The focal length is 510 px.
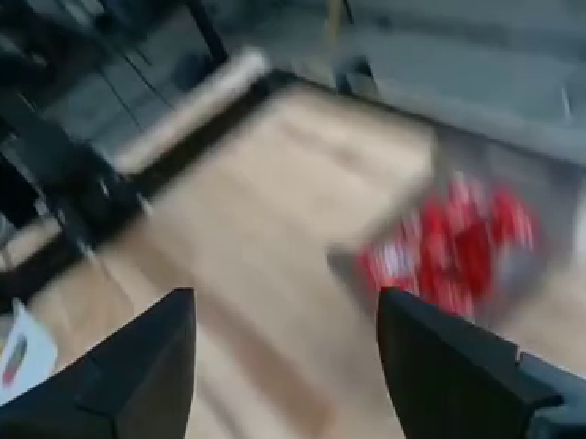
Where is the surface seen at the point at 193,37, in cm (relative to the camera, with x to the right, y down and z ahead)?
(-66.9, -121.9, 337.9)

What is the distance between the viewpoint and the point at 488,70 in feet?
6.825

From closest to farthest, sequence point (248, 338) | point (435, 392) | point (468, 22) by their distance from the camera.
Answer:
point (435, 392)
point (248, 338)
point (468, 22)

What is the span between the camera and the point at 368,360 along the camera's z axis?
1.537ft

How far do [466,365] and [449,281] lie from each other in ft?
1.195

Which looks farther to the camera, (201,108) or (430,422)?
(201,108)

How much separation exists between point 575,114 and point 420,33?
918mm

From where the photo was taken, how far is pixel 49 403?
0.058 m

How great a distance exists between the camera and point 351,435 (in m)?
0.428

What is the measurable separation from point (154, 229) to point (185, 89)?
90.85 inches

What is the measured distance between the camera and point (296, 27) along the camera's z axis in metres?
2.941

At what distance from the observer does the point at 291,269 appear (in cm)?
57.5

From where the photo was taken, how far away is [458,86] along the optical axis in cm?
208.0

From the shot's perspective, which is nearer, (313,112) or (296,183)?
(296,183)

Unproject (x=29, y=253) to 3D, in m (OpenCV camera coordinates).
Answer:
(-0.411, 0.053, 0.761)

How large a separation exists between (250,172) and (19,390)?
39.6 centimetres

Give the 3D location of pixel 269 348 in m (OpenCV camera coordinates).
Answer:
(-0.025, 0.129, 0.514)

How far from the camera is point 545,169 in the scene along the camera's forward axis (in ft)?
1.541

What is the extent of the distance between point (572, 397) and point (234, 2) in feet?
11.885

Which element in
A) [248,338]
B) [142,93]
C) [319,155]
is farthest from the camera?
[142,93]

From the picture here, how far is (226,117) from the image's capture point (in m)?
0.834

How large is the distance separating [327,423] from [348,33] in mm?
2554

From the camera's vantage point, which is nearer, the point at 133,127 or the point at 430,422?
the point at 430,422
